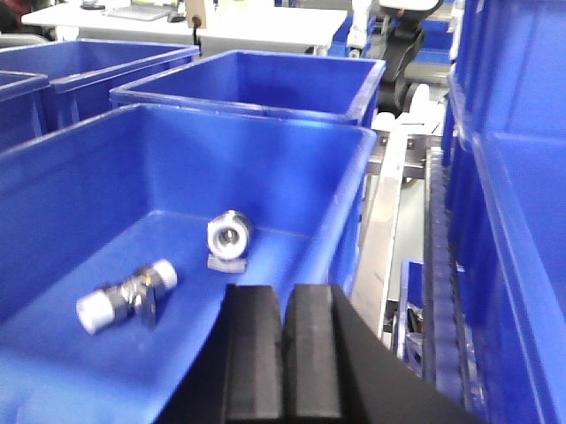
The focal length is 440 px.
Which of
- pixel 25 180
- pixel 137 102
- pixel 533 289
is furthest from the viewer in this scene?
pixel 137 102

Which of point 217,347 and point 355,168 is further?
point 355,168

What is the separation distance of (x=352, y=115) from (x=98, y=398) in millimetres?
411

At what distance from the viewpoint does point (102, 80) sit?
695 millimetres

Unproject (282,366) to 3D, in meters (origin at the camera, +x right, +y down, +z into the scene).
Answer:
(0.000, 0.034, 0.087)

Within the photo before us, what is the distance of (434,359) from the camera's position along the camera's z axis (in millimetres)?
425

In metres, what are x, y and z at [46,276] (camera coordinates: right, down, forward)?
(-0.249, 0.082, 0.462)

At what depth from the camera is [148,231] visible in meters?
0.58

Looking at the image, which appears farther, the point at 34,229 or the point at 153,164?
the point at 153,164

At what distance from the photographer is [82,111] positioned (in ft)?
2.21

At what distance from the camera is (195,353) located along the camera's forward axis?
0.42 meters

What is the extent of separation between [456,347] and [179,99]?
438mm

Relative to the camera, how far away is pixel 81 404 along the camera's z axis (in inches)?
8.80

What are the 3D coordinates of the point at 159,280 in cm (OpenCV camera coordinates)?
(-12.8, 8.6, 45.4)

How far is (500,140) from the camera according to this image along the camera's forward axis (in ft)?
1.65

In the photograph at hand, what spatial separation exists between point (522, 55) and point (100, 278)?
524mm

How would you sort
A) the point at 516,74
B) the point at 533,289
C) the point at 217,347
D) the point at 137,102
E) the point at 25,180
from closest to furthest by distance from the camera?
the point at 217,347
the point at 533,289
the point at 25,180
the point at 516,74
the point at 137,102

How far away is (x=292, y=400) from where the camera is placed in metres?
0.08

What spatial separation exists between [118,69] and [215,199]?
0.32m

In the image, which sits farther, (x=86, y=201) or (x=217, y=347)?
(x=86, y=201)

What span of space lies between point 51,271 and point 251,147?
26.6 cm

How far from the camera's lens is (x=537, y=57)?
0.47 meters

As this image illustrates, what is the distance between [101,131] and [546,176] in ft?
1.67
